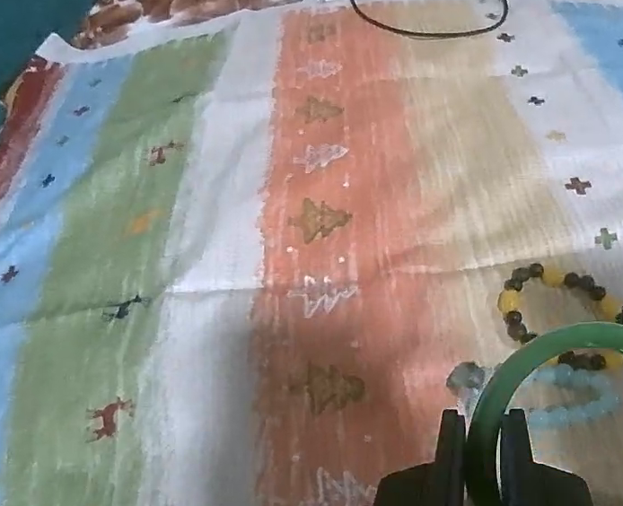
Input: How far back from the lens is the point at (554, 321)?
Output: Roughly 30.1 cm
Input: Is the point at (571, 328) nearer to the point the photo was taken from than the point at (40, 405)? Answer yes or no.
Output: Yes
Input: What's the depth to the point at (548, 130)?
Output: Roughly 41.7 cm
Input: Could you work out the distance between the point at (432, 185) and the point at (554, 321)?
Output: Roughly 14.1 cm
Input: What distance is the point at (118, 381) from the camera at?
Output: Roughly 32.6 cm
